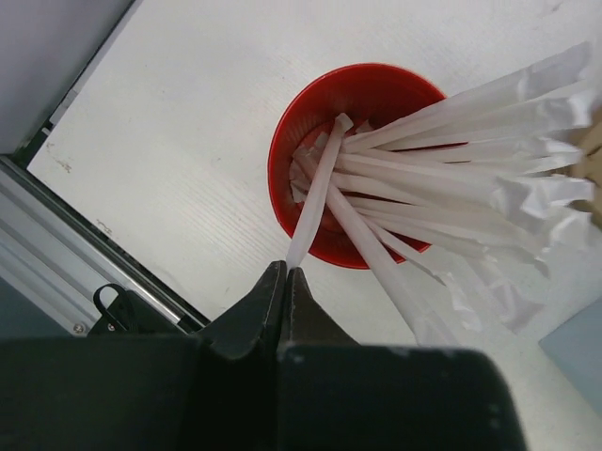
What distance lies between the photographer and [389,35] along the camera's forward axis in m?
0.322

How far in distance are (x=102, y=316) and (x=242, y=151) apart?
0.704ft

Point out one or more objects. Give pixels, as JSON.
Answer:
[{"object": "red cup", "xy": [303, 115]}]

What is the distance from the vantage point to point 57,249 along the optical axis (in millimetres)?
364

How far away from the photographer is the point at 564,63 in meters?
0.121

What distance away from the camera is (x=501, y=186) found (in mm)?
139

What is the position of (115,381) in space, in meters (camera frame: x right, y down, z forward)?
(-0.016, 0.013, 0.031)

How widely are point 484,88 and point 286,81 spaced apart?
21.6cm

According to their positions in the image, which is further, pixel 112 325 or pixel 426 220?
pixel 112 325

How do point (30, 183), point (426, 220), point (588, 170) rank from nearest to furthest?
point (426, 220) < point (588, 170) < point (30, 183)

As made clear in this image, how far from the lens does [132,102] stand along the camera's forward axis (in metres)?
0.343

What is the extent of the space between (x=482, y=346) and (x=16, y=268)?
1.530 ft

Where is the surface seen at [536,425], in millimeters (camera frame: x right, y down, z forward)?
(232, 191, 356)

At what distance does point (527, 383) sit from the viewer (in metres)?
0.352

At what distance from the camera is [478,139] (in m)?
0.164

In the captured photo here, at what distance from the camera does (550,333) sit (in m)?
0.345

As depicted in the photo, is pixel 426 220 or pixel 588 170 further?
pixel 588 170

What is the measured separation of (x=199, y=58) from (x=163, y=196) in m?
0.132
